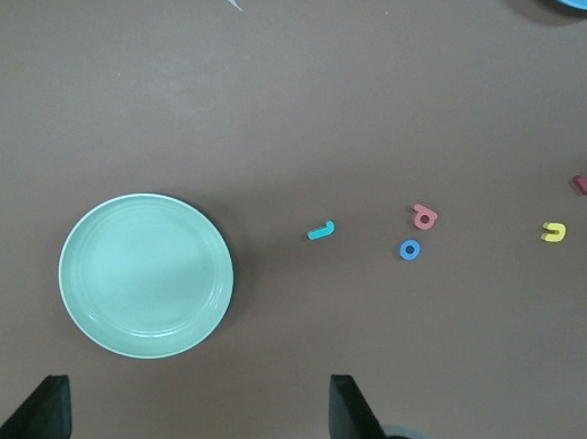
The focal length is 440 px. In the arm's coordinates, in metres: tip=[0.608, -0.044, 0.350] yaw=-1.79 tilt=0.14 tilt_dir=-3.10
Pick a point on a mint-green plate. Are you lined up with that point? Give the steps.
Mint-green plate: at (146, 265)
Where the gripper would land: (208, 204)
Gap right in the image ≈ -0.075 m
Gap up in the image ≈ -0.070 m
Image right, in the arm's axes = (cos(yaw), sin(yaw)) = (cos(-1.79), sin(-1.79)) = (-0.217, -0.976)
Image up, in the arm's axes = (-sin(yaw), cos(yaw)) = (0.976, -0.217)
Move = gap right · image right + gap up · image up = -0.075 · (-0.217, -0.976) + (-0.070) · (0.976, -0.217) = (-0.052, 0.088) m
New position = tip + move = (0.608, -0.044) + (-0.052, 0.088) = (0.556, 0.044) m
Distance to move = √((-0.052)² + 0.088²) = 0.102 m
Lined up (within 0.02 m)? 0.102 ≥ 0.02, so no
